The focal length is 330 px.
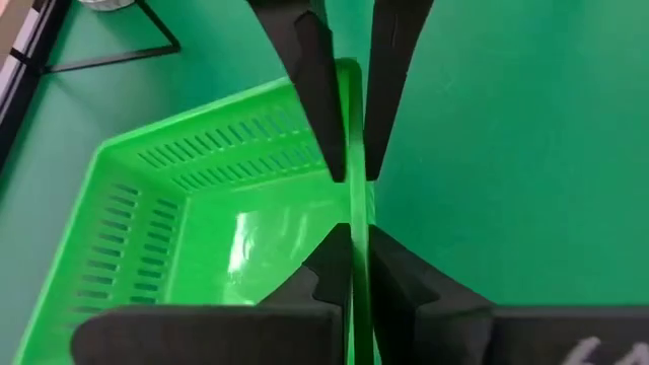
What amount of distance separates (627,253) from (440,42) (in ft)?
0.717

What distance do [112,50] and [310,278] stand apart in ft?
1.533

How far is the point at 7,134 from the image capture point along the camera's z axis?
1.257 ft

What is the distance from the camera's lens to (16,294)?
12.05 inches

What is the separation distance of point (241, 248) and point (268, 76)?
7.71 inches

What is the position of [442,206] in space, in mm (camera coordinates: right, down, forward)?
(87, 16, 249)

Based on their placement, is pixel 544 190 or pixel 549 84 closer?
pixel 544 190

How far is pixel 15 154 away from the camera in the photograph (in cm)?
37.7

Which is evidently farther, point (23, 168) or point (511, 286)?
point (23, 168)

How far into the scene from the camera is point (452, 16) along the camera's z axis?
0.309m

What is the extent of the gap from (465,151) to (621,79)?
13.0 centimetres

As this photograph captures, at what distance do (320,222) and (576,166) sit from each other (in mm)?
194

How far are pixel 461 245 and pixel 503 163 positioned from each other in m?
0.072

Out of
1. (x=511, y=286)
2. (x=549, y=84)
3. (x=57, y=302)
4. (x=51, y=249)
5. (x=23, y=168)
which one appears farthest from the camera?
(x=23, y=168)

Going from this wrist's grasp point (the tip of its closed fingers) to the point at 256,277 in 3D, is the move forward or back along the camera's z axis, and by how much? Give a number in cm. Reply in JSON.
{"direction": "forward", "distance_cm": 8.6}

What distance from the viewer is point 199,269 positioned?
21.3cm

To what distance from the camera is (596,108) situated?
24.8 cm

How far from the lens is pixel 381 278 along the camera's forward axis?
3.12 inches

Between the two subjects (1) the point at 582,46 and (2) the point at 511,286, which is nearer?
(2) the point at 511,286

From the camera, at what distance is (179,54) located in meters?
0.375

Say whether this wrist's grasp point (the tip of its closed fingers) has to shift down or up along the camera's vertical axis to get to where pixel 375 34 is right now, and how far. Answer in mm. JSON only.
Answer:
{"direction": "up", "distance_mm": 62}

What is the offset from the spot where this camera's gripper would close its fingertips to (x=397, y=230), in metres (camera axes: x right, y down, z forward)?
(0.043, 0.015, 0.140)

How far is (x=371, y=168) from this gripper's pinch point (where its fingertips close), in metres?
0.026

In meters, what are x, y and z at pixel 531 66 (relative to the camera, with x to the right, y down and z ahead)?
(0.172, -0.100, 0.273)

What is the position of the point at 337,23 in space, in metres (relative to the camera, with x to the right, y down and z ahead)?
(0.010, -0.167, 0.338)

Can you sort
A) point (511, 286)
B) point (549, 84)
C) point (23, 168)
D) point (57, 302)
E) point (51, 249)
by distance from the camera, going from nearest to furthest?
point (57, 302) < point (511, 286) < point (549, 84) < point (51, 249) < point (23, 168)

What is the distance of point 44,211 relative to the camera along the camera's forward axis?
336 millimetres
